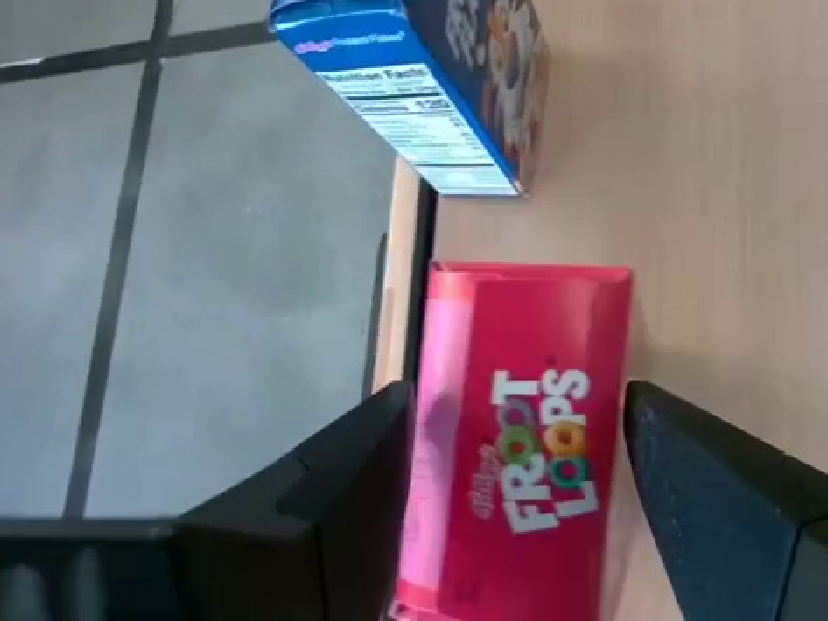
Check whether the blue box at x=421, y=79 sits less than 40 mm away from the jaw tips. no
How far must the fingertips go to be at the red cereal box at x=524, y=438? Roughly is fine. about 1 cm
